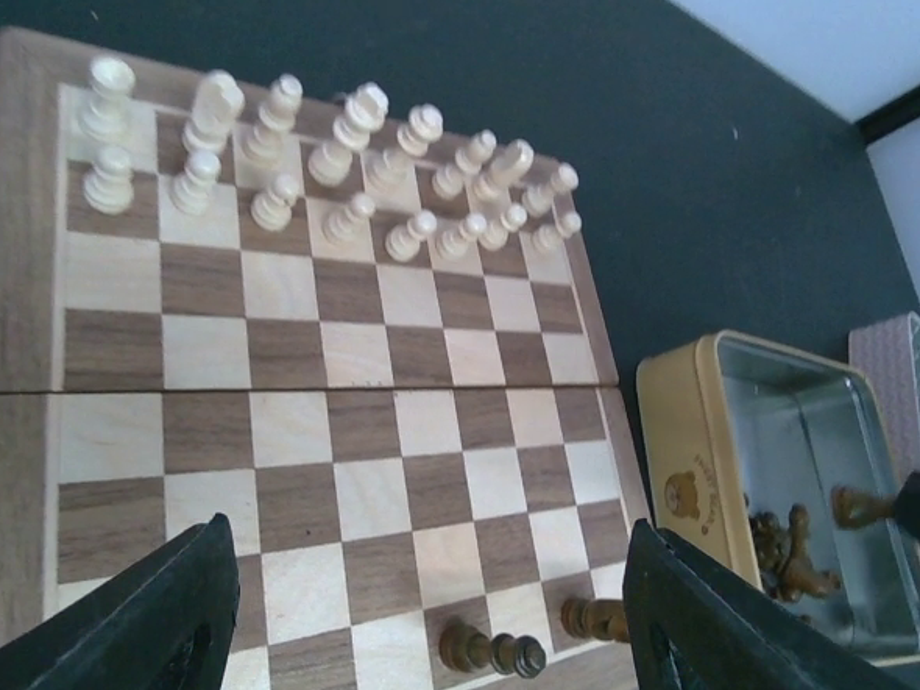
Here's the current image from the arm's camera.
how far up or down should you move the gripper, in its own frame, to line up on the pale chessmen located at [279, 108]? Up by 5.3 centimetres.
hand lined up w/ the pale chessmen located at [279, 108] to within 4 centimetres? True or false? False.
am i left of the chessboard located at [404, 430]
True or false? False.
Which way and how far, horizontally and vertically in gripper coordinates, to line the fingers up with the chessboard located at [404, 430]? Left by 1.3 centimetres, then down by 7.2 centimetres.
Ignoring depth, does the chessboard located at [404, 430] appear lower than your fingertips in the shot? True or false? False.
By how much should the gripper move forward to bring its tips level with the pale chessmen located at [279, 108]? 18.3 centimetres.
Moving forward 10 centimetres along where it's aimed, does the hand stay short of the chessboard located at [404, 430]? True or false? True.
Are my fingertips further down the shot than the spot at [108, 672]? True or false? False.
